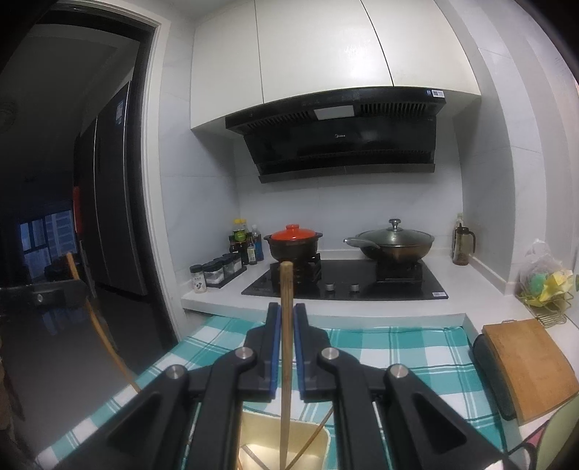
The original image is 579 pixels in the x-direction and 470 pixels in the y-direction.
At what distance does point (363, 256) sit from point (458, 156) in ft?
2.518

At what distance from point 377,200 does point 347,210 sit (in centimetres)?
16.8

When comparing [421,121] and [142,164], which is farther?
[421,121]

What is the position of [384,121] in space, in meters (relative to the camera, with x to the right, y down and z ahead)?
(0.401, -0.487, 0.798)

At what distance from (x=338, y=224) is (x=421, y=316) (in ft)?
2.291

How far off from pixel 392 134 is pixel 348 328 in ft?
2.617

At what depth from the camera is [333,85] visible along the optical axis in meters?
0.675

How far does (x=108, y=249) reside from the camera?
917 millimetres

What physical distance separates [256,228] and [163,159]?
0.646m

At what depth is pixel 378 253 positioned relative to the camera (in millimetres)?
745

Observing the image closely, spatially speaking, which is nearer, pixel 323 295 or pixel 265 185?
pixel 323 295

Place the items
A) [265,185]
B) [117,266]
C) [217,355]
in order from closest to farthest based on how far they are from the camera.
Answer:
[217,355], [117,266], [265,185]

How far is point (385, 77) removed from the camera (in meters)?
0.607

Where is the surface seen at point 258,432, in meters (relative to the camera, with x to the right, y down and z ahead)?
(-0.046, 0.301, 0.240)

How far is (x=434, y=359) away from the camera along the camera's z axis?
1.343ft

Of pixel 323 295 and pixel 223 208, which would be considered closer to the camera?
pixel 323 295

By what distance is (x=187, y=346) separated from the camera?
22.96 inches

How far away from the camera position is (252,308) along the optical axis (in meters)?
0.711

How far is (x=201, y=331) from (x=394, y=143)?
3.514ft

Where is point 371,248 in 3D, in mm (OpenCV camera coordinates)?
(291, 45, 755)

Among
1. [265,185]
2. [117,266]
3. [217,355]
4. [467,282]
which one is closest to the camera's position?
[217,355]

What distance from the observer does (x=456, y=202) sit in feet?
3.002

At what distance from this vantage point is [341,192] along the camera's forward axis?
1121mm
